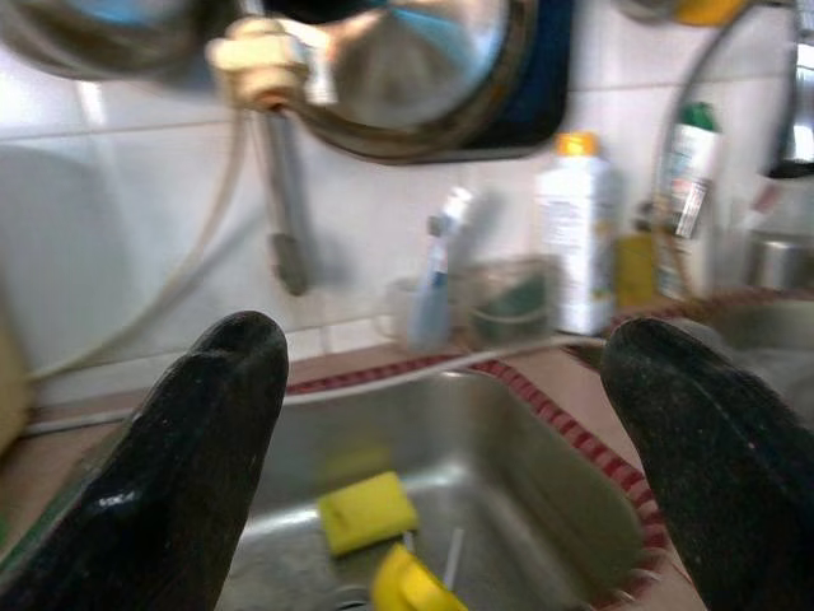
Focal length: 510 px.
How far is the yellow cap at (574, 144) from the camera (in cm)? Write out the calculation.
Actual size ~ 4.4 cm
Edges: (557, 144), (598, 144)
Size in pixels = 598 - 557 = 41 px
Distance = focal length * actual size / size in pixels = 510 * 4.4 / 41 = 54.7 cm
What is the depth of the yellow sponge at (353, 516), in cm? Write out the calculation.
Actual size ~ 9.2 cm
Edges: (323, 527), (407, 499)
Size in pixels = sqrt((407 - 323)**2 + (527 - 499)**2) = 89 px
Distance = focal length * actual size / size in pixels = 510 * 9.2 / 89 = 52.7 cm
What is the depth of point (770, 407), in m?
0.068
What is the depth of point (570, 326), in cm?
59.6
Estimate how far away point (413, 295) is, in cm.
56.6
